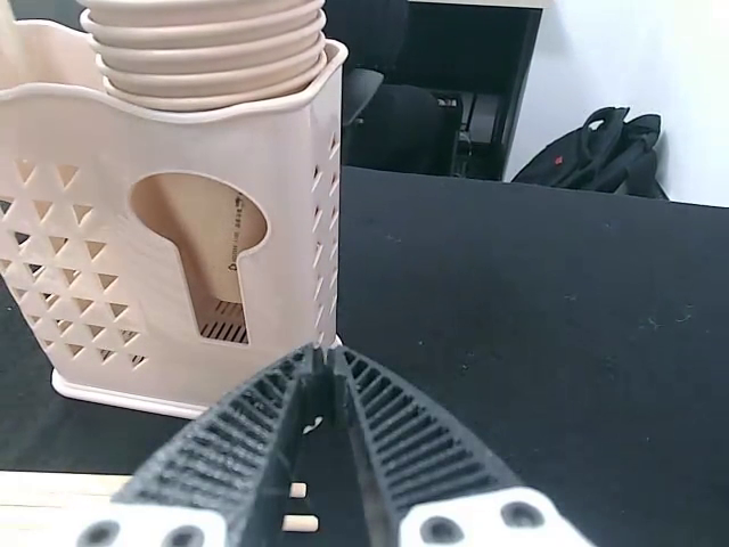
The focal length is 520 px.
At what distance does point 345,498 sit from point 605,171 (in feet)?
4.405

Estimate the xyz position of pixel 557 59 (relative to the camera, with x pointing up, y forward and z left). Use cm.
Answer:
(65.0, 162.9, -62.6)

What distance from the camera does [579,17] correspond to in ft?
5.083

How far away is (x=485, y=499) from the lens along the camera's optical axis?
8.0 cm

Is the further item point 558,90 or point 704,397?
point 558,90

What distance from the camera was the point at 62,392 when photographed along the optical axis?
0.256m

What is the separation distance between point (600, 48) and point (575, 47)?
0.071 m

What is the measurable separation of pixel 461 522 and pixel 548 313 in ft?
0.830

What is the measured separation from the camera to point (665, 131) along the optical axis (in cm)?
134.6

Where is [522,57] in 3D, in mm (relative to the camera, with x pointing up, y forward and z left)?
(637, 1579, -499)

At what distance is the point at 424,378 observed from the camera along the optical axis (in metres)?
0.262

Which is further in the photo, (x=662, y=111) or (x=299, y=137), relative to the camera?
(x=662, y=111)

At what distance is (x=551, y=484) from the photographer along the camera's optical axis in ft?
0.724

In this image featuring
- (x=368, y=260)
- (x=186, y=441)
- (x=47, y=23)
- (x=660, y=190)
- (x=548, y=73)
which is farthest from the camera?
(x=548, y=73)

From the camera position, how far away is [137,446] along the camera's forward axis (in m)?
0.236

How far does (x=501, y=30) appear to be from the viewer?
1.535m

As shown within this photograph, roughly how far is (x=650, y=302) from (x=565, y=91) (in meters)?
1.549

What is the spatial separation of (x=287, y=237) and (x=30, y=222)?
0.099m

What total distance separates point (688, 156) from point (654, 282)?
3.649 feet

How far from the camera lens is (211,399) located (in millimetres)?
249

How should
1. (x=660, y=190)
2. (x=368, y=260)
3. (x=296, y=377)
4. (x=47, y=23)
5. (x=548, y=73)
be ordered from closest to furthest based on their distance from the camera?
(x=296, y=377) → (x=47, y=23) → (x=368, y=260) → (x=660, y=190) → (x=548, y=73)

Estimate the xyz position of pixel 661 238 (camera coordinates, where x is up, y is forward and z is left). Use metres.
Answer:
(0.021, 0.376, -0.220)

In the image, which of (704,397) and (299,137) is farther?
(704,397)
